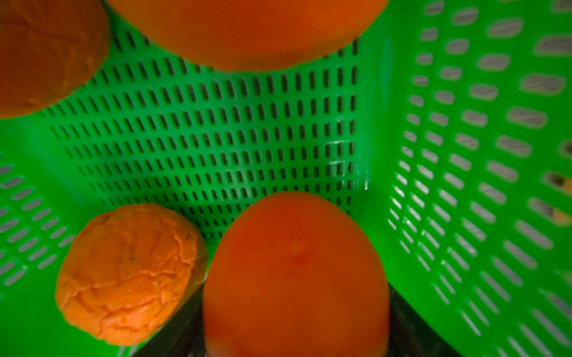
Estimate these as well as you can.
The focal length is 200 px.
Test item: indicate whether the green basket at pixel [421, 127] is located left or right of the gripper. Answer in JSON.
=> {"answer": "right"}
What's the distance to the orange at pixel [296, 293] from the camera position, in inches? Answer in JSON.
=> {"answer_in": 2.4}
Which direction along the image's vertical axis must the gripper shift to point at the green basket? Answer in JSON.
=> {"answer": "up"}
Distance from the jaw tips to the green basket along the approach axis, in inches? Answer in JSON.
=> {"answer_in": 0.6}
